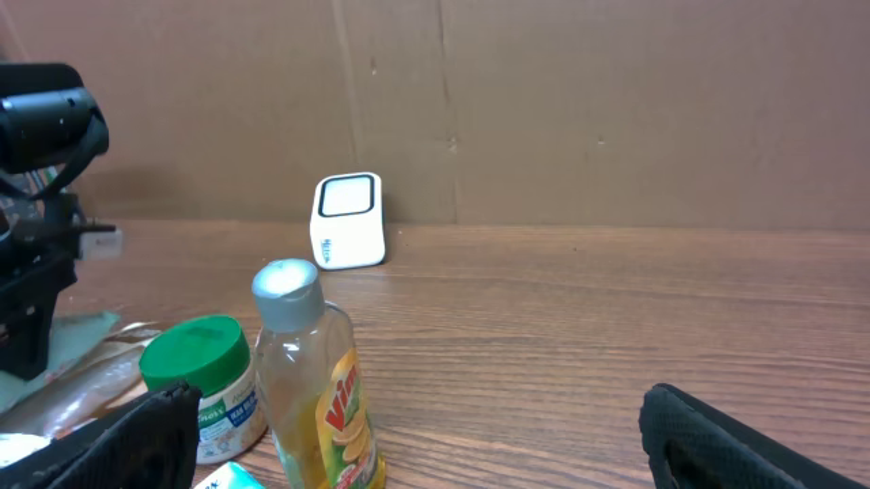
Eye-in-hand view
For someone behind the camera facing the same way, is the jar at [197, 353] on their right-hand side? no
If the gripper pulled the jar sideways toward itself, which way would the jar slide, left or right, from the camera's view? right
